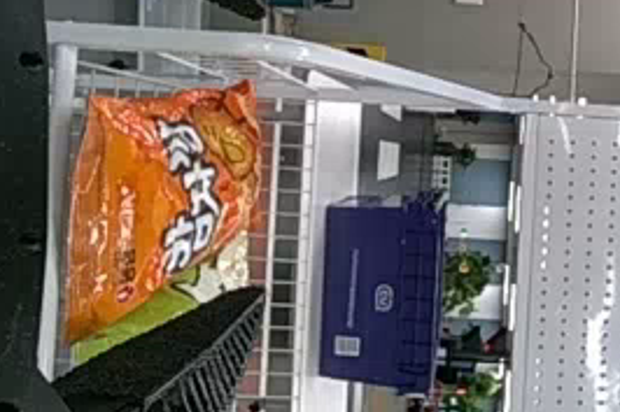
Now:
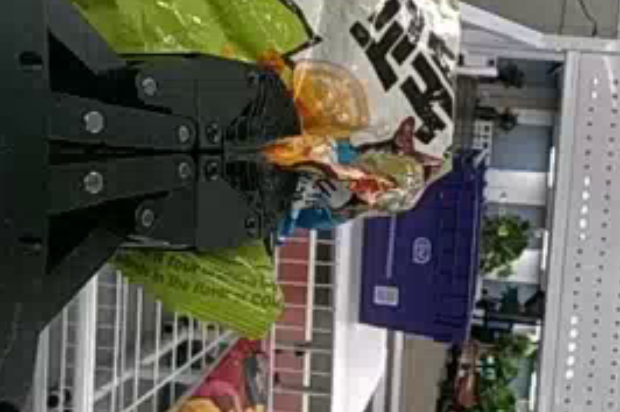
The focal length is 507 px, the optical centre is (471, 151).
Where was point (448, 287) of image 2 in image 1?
[411, 334]
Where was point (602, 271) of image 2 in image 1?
[565, 324]
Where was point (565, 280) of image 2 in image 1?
[529, 335]
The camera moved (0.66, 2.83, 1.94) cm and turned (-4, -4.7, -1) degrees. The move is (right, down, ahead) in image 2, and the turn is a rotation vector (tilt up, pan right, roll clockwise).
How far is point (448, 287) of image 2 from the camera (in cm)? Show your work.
Same point in image 1: (411, 334)
Lens distortion: small
Corrected for the turn = (411, 334) rotated by (4, 4.7, 1) degrees = (451, 293)
Parallax in y = 293 − 287 = 6 px, too small to triangulate
Depth ≈ 142.6 cm
